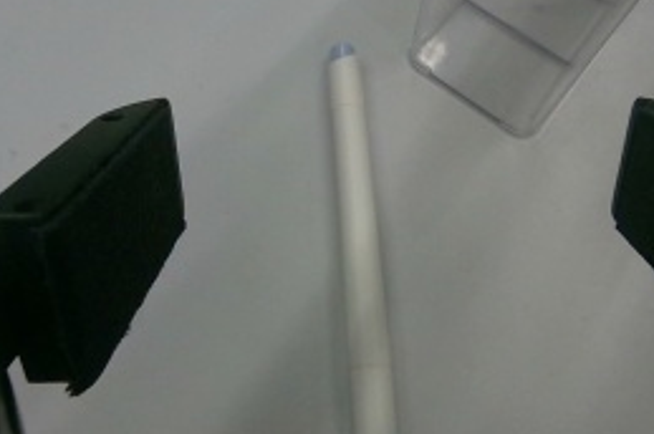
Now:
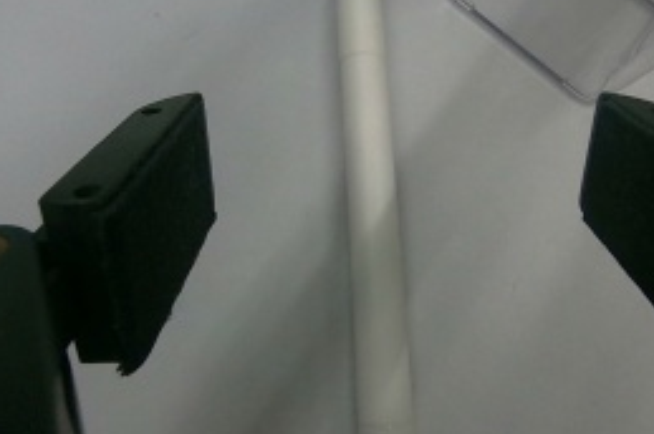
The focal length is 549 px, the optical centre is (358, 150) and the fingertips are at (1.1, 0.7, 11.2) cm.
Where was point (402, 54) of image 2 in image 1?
[378, 107]
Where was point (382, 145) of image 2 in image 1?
[363, 170]
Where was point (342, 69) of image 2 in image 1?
[332, 120]
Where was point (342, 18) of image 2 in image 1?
[332, 83]
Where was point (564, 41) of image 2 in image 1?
[499, 92]
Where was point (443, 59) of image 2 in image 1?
[409, 109]
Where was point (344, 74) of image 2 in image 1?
[334, 121]
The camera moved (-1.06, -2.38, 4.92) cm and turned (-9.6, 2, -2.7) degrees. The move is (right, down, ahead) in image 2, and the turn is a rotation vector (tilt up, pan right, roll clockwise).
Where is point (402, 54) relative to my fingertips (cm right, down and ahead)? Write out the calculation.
Match in image 1: (378, 107)
Lens distortion: small
Corrected for the turn = (378, 107) rotated by (9.6, -2, 2.7) degrees = (363, 13)
Disparity in y = 13 − 54 = -41 px
Pixels from centre = 13 − 150 = -137 px
Depth = (focal length × move down − pixels from centre × move ahead) / disparity = (549 × (-2.38) − (-137) × 4.92) / (-41) = (-1306.62 − (-674.04)) / (-41) = -632.58 / (-41) = 15.4 cm
Right of the camera = (x − centre x) × depth / focal length = (402 − 358) × 15.4 / 549 = 1.2 cm
Down from the camera = (y − centre y) × depth / focal length = (54 − 150) × 15.4 / 549 = -2.7 cm
From the fingertips = (right, down, depth) − fingertips = (1.2, -2.7, 15.4) − (1.1, 0.7, 11.2) = (0.1, -3.4, 4.2) cm
Between the fingers? no
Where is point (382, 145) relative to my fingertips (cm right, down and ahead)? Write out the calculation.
Match in image 1: (363, 170)
Lens distortion: small
Corrected for the turn = (363, 170) rotated by (9.6, -2, 2.7) degrees = (345, 77)
Disparity in y = 77 − 145 = -68 px
Pixels from centre = 77 − 150 = -73 px
Depth = (focal length × move down − pixels from centre × move ahead) / disparity = (549 × (-2.38) − (-73) × 4.92) / (-68) = (-1306.62 − (-359.16)) / (-68) = -947.46 / (-68) = 13.9 cm
Right of the camera = (x − centre x) × depth / focal length = (382 − 358) × 13.9 / 549 = 0.6 cm
Down from the camera = (y − centre y) × depth / focal length = (145 − 150) × 13.9 / 549 = -0.1 cm
From the fingertips = (right, down, depth) − fingertips = (0.6, -0.1, 13.9) − (1.1, 0.7, 11.2) = (-0.5, -0.8, 2.7) cm
Between the fingers? no
